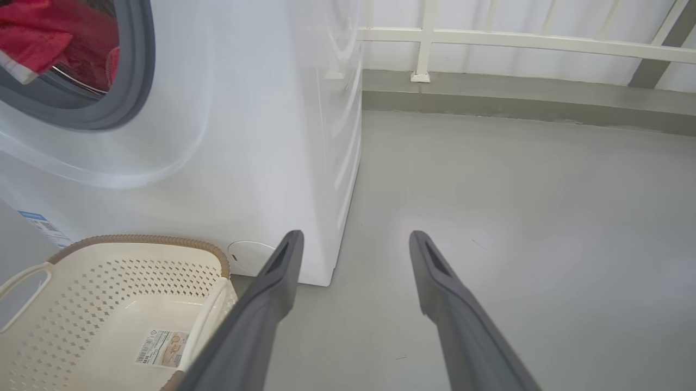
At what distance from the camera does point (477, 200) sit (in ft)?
2.156

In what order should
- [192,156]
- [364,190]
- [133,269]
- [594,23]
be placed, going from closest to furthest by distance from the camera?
[192,156]
[133,269]
[364,190]
[594,23]

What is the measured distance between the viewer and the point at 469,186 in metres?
0.698

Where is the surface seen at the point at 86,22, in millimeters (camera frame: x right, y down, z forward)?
(-316, -236, 304)

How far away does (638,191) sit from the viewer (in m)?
0.661

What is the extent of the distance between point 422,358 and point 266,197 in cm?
33.3

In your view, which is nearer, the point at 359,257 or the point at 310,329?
the point at 310,329

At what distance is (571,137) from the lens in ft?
2.805

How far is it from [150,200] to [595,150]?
115.0 centimetres

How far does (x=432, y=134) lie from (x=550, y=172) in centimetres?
36.0

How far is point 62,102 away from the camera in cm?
32.2

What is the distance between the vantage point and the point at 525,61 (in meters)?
1.027

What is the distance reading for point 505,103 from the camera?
92.7 cm

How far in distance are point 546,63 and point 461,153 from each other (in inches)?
25.13

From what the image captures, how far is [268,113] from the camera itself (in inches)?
9.79

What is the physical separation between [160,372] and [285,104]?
0.438 metres

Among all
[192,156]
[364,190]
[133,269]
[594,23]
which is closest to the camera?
[192,156]

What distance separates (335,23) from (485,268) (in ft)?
1.588

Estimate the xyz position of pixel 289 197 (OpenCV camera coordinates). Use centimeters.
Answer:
(-6.9, -2.3, 32.2)

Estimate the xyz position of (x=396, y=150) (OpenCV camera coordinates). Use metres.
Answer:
(0.156, -0.206, 0.831)

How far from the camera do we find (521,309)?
456mm

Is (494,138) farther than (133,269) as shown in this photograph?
Yes
